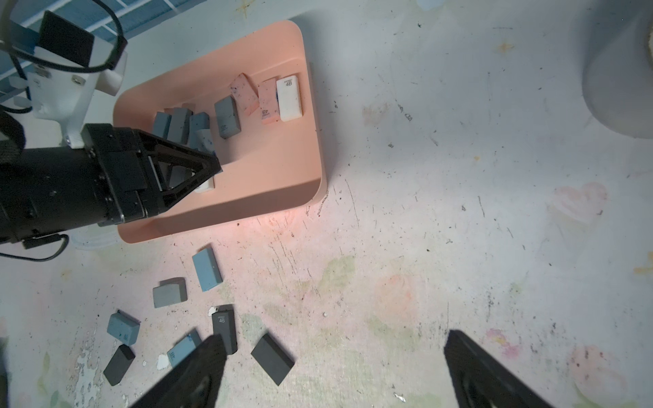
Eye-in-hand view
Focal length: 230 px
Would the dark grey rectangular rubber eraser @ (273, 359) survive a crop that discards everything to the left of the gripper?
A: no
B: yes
A: no
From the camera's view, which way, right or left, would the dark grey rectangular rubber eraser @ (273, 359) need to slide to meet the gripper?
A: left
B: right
B: right
